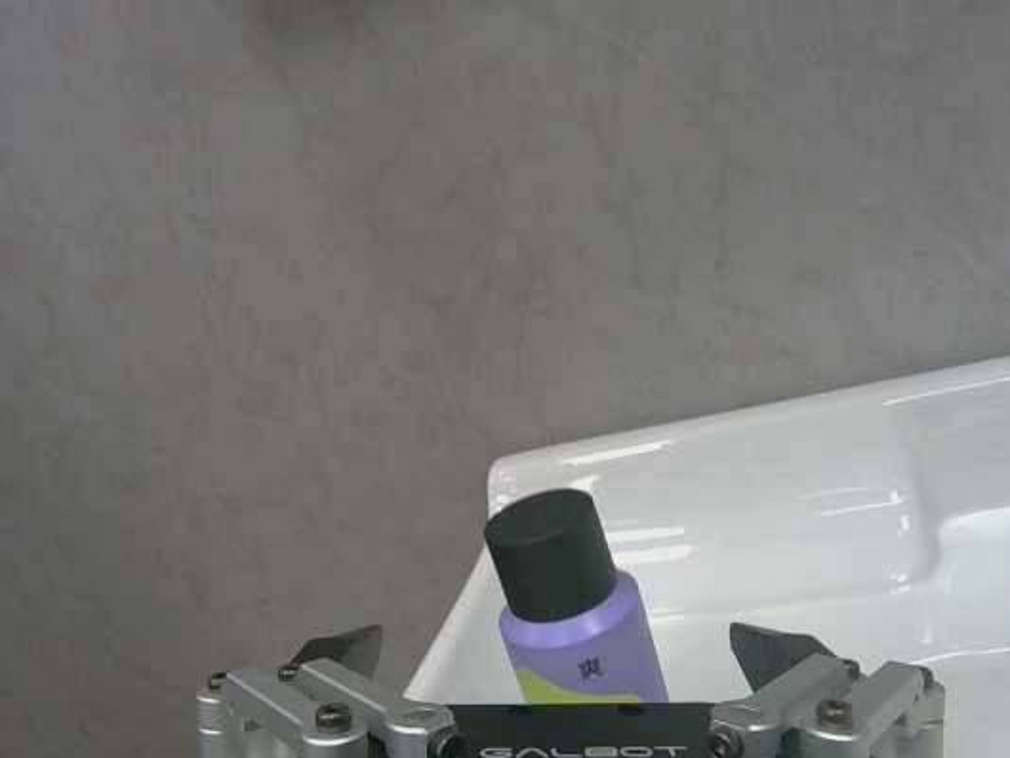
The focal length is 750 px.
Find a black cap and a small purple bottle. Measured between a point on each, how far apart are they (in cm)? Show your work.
Black cap: at (547, 547), depth ≈ 19.8 cm
Small purple bottle: at (574, 619), depth ≈ 20.3 cm
Gap across the image ≈ 2.2 cm
Depth gap = 20.3 - 19.8 = 0.5 cm
Straight-line distance = √(gap across the image² + depth gap²) = √(2.2² + 0.5²) = 2.3 cm
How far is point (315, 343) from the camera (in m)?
0.408
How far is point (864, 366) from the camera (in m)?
0.345
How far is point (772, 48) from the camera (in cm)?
30.2
